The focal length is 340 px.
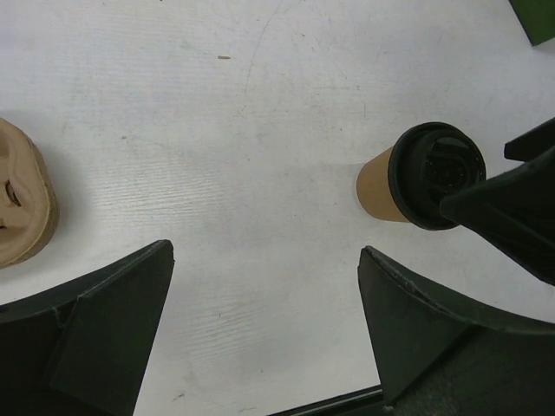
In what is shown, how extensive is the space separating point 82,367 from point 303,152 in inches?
11.51

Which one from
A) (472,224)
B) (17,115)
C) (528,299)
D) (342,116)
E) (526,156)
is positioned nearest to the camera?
(472,224)

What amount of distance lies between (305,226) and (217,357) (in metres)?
0.148

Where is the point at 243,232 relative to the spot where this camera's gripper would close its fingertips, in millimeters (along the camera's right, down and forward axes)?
(-26, 3, 175)

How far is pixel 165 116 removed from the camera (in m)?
0.313

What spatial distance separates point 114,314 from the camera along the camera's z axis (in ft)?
0.325

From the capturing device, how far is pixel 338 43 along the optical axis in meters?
0.369

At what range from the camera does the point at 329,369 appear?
336 mm

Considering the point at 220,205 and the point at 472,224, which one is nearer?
the point at 472,224

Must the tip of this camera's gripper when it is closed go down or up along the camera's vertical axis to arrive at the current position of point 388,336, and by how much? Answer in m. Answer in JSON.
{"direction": "down", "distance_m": 0.023}

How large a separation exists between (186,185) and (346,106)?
0.189m

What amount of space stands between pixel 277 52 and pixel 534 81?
353mm

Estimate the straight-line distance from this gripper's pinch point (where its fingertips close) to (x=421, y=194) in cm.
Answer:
16.3

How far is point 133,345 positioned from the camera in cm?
11.2

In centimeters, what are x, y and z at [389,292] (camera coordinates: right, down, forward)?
(3.6, 2.5, 10.7)

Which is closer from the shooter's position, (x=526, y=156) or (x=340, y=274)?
(x=526, y=156)

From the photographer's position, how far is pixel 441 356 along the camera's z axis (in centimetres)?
7.3

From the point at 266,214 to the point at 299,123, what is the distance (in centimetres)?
10.0

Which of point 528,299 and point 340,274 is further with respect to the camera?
point 528,299

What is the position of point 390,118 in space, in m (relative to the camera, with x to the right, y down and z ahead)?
(0.128, -0.105, 0.380)

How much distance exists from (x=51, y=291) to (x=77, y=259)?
222 mm

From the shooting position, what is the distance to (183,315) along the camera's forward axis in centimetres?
30.3

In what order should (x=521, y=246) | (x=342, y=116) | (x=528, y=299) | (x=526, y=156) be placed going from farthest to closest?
(x=528, y=299) > (x=342, y=116) > (x=526, y=156) > (x=521, y=246)

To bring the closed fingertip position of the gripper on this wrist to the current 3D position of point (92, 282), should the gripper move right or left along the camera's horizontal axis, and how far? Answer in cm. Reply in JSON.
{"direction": "left", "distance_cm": 4.7}

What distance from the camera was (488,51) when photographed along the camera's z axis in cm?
42.7

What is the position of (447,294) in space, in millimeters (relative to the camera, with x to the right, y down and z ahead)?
(46, 22, 90)

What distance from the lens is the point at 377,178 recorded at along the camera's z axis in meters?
0.298
